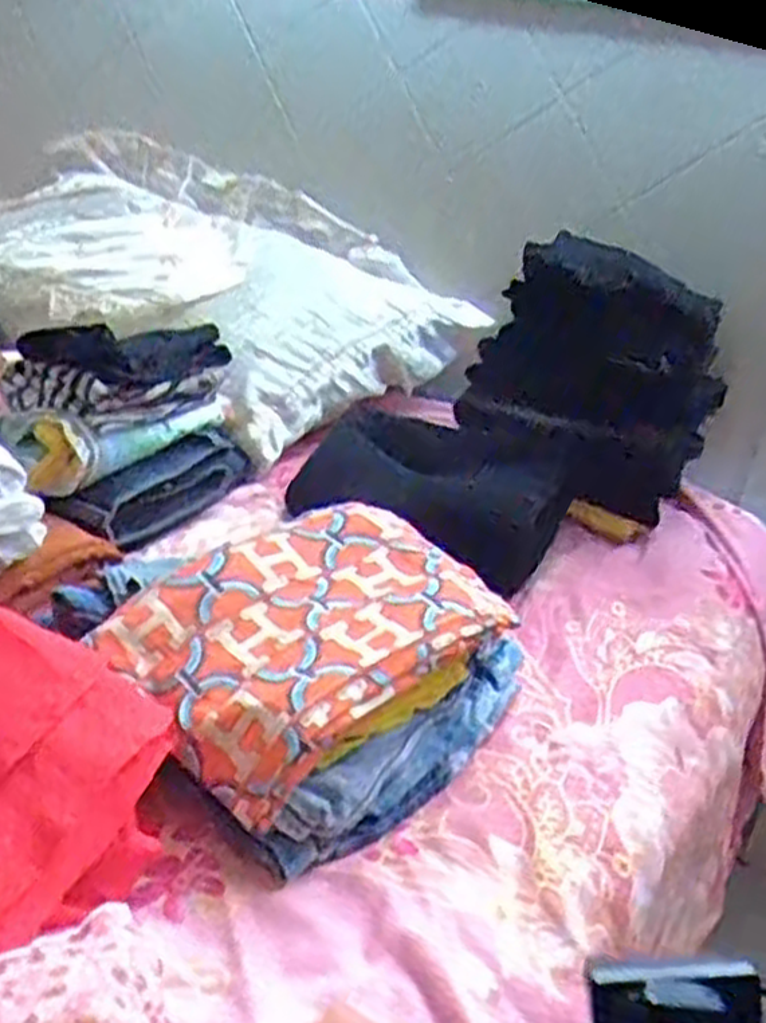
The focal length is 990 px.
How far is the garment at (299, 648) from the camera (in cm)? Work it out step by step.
Endpoints: (181, 766), (454, 558)
Physical size: about 23.7 cm
Size in pixels = sqrt((454 - 181)^2 + (766 - 558)^2) = 343 px
Distance from the camera = focal length * physical size / size in pixels = 990 * 23.7 / 343 = 68.4 cm
